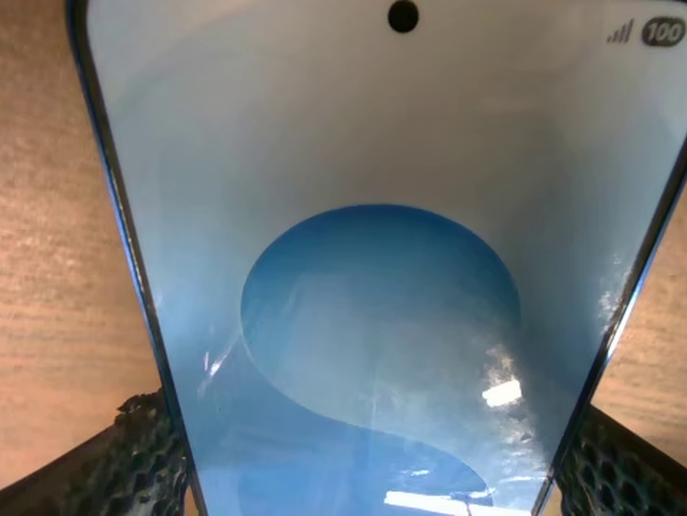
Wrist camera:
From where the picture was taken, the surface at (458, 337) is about 7.2 cm away.
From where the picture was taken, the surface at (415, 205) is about 6.4 cm away.
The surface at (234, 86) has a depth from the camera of 5.9 cm.
